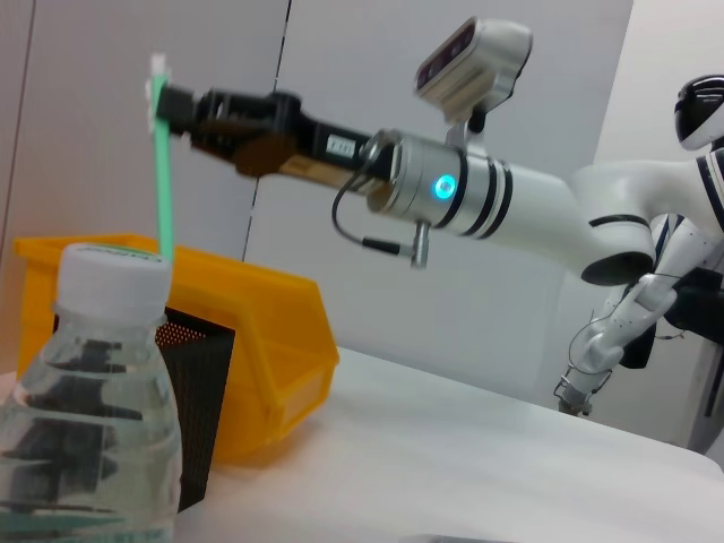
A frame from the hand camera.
Input: Can you see whether pixel x=680, y=490 or the pen holder at pixel x=198, y=396 is farther from the camera?
A) the pen holder at pixel x=198, y=396 B) pixel x=680, y=490
Output: B
Input: Distance between the bottle at pixel x=102, y=396 and the pen holder at pixel x=198, y=396 please
A) 7.9 inches B) 11.9 inches C) 5.3 inches D) 17.8 inches
Output: A
Input: Estimate how far pixel x=688, y=347 lies from pixel x=680, y=490 in the physical scene.
A) 104.2 inches B) 69.5 inches
Output: B
Input: How far off is the bottle at pixel x=102, y=396 from whoever took this picture?
A) 7.8 inches B) 13.4 inches C) 4.6 inches D) 22.8 inches
Output: A
